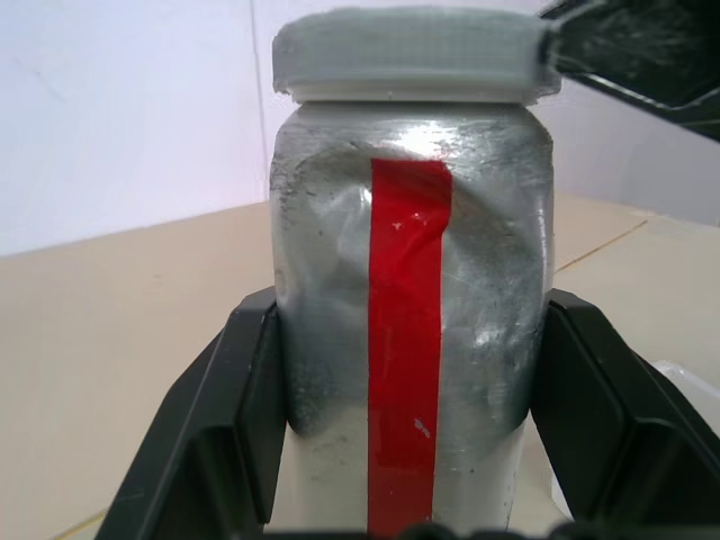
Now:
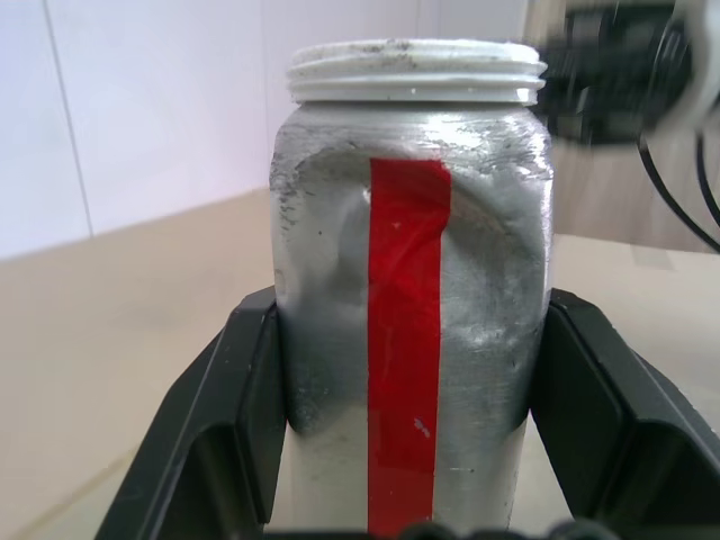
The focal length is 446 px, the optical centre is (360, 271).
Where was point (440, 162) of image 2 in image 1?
moved
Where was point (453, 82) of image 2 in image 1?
moved
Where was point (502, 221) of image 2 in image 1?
moved
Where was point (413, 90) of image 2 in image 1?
moved
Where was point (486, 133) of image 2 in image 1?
moved
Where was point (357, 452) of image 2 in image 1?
moved
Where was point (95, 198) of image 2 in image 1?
hidden
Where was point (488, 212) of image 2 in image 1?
moved
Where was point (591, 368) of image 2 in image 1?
on the gripper
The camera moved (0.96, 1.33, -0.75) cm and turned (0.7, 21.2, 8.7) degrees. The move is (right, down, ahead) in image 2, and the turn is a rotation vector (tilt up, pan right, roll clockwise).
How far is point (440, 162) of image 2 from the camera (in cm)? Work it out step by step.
Match in image 1: it moved, so can't triangulate
Depth ≈ 6.2 cm
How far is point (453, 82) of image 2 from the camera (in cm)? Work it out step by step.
Match in image 1: it moved, so can't triangulate
Depth ≈ 6.3 cm
